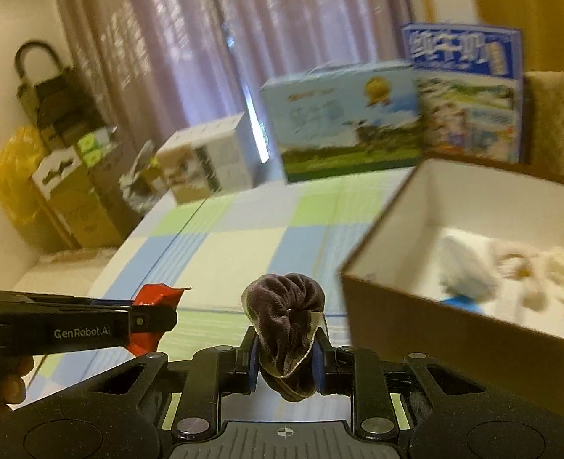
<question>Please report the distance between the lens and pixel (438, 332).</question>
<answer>roughly 19.5 centimeters</answer>
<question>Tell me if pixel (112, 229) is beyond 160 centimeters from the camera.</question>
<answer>nope</answer>
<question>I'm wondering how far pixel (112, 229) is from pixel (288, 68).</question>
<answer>roughly 107.1 centimeters</answer>
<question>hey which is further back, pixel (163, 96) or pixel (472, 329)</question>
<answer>pixel (163, 96)</answer>
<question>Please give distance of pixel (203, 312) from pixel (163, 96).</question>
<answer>roughly 153.0 centimeters</answer>
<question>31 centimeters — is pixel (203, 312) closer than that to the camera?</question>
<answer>nope</answer>
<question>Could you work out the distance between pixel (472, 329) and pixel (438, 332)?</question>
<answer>roughly 2.8 centimeters</answer>
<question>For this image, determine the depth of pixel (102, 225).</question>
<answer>roughly 116.1 centimeters</answer>
